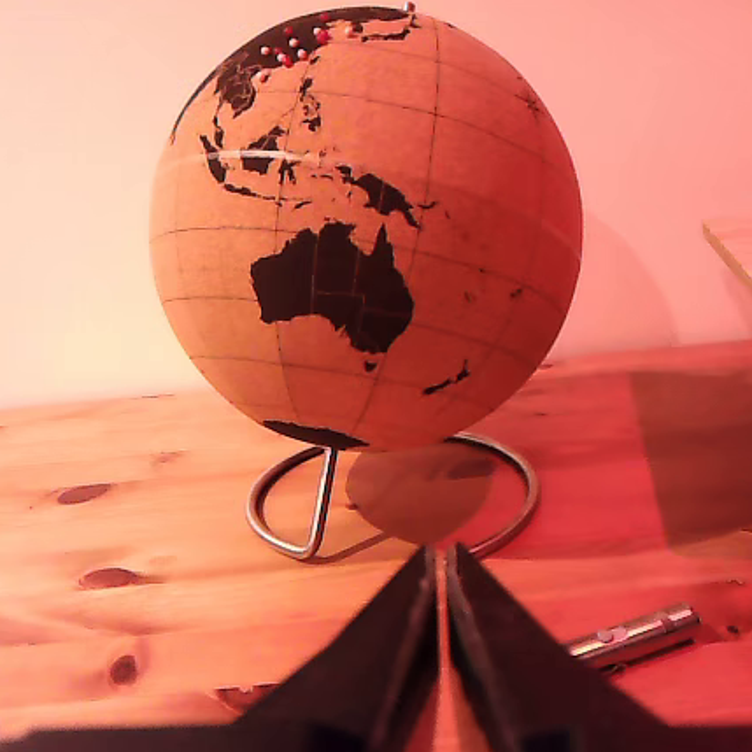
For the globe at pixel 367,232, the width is 22.5 cm.
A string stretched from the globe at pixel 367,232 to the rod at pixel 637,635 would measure 22.9 cm.
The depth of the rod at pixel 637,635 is 37.7 cm.
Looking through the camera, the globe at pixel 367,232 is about 36.8 cm away.
